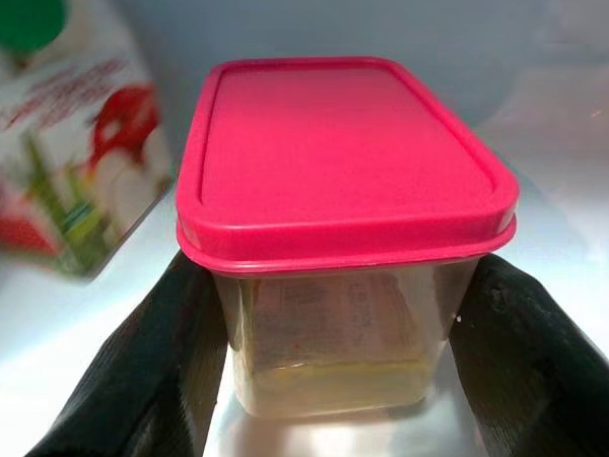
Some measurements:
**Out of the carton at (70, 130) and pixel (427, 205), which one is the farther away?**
The carton at (70, 130) sits farther back.

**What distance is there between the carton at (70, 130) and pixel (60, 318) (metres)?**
About 0.066 m apart.

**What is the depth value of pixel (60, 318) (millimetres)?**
Approximately 145 mm.

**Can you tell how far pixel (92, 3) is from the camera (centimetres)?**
I'd estimate 13.3 cm.

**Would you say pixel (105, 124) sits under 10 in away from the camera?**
Yes

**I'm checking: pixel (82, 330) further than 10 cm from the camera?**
Yes

